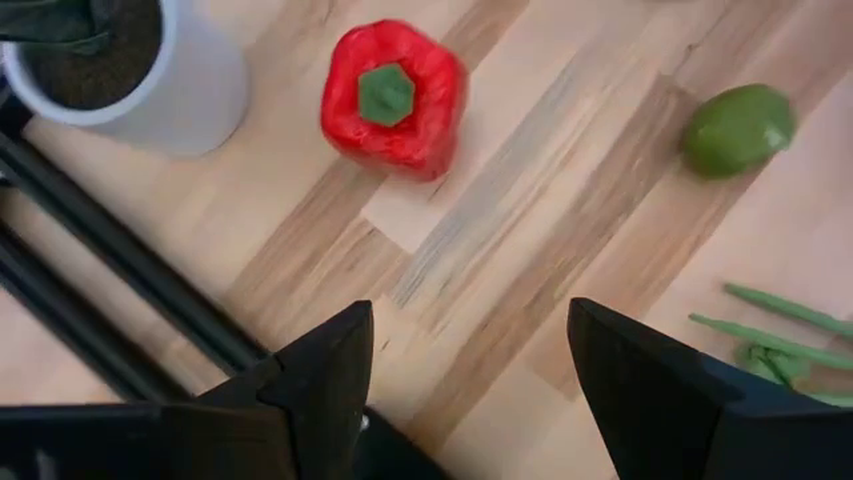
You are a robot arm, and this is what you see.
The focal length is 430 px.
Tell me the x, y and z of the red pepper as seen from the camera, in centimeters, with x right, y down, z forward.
-1.6, -6.8, 19.5
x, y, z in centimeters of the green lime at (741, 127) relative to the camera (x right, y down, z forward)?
16.1, -6.0, 22.0
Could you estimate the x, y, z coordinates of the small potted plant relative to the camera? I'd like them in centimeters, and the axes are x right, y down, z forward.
-15.6, -9.0, 21.7
